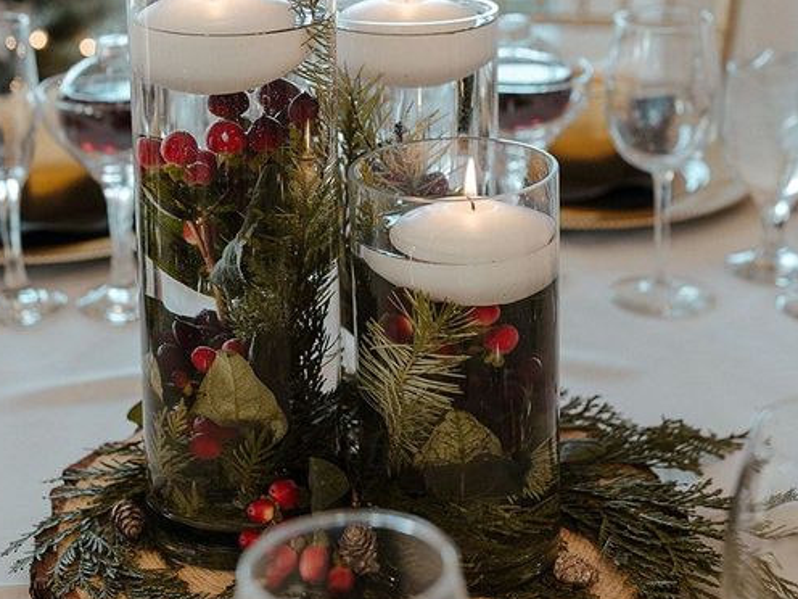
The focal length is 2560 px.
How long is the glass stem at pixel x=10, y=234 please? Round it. about 0.07 metres
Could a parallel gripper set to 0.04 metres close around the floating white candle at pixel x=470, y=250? no
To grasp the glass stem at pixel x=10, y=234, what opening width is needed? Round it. about 0.01 metres
